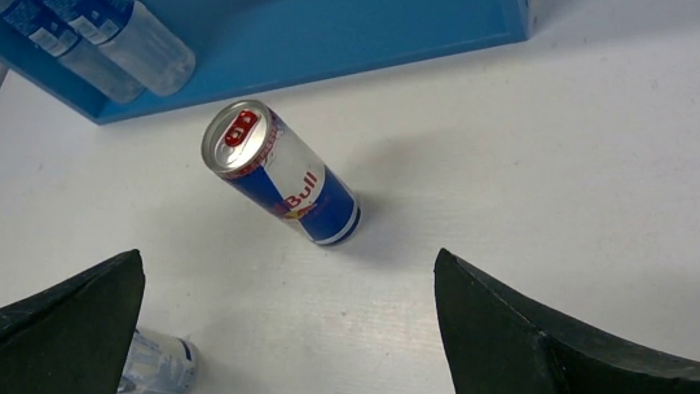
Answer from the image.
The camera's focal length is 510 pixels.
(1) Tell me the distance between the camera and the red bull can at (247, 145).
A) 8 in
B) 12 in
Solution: B) 12 in
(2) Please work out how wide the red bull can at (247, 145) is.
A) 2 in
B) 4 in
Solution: A) 2 in
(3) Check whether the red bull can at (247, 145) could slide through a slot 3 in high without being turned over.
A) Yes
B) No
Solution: B) No
